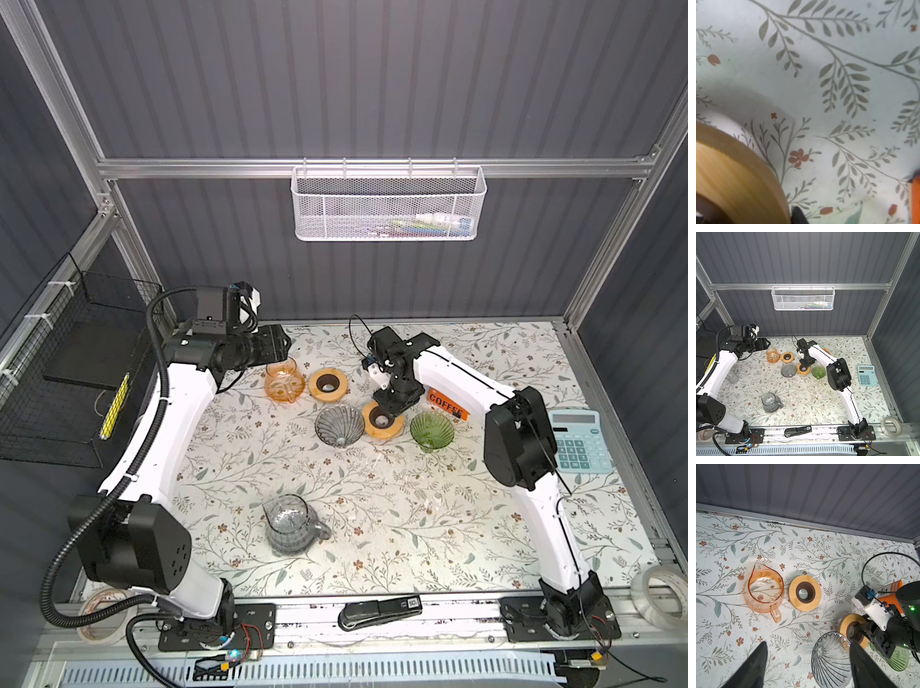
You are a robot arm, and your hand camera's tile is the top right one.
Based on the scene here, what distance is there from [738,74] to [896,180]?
132 mm

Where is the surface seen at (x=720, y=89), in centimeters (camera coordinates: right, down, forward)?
(-5.2, -1.2, 10.7)

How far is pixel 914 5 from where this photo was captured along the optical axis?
0.126 metres

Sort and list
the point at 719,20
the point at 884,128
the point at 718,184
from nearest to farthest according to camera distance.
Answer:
the point at 718,184
the point at 719,20
the point at 884,128

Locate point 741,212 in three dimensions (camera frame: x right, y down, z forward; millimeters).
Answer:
(-25, 36, 71)

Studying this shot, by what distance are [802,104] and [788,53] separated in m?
0.031

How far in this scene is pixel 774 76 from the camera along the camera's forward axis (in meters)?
0.114

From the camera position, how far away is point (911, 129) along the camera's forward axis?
5.95 inches

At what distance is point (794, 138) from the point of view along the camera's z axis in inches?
5.12

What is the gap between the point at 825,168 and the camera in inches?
5.62

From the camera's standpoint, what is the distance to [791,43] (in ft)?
0.366

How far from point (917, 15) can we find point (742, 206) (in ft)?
0.433

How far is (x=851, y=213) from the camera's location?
0.161m

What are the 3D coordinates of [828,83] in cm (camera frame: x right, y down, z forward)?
(1.1, -1.7, 12.5)

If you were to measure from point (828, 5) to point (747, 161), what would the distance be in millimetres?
90

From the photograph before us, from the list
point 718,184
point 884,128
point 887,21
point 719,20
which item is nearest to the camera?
point 718,184

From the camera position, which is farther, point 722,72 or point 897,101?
point 897,101

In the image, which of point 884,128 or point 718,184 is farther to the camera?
point 884,128

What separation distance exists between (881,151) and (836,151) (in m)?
0.031

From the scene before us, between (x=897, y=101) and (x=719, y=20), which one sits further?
(x=897, y=101)

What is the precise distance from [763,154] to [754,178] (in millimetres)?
61

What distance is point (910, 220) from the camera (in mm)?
177

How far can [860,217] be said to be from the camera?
0.164 m
